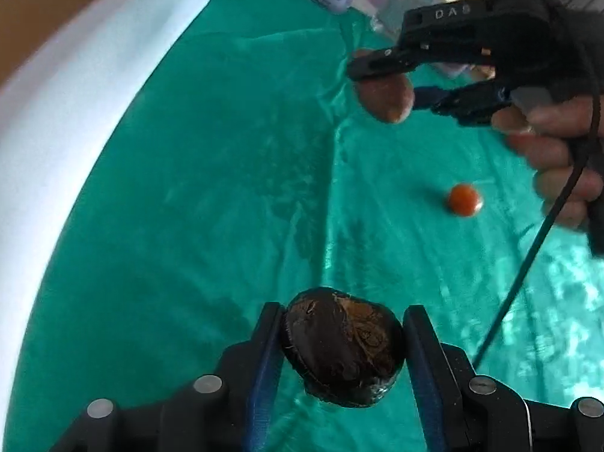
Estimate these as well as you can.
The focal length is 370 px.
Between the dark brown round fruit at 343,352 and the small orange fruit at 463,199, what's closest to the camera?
the dark brown round fruit
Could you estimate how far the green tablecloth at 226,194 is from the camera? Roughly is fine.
Its depth is about 228 millimetres.
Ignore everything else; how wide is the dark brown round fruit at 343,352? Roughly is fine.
My estimate is 36 millimetres.
